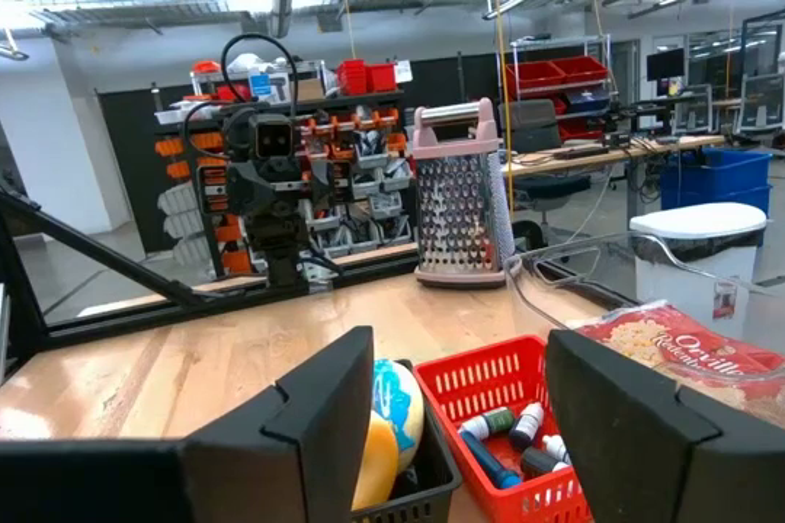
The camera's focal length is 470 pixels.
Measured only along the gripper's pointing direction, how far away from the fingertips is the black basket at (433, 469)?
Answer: 13.6 cm.
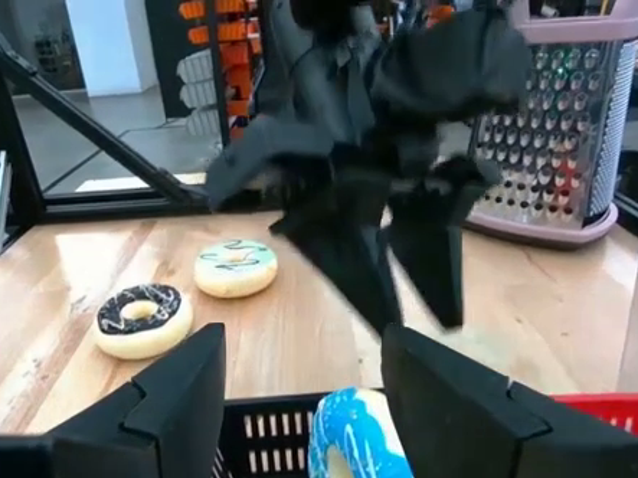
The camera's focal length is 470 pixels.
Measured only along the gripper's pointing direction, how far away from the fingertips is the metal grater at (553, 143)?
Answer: 34.9 cm.
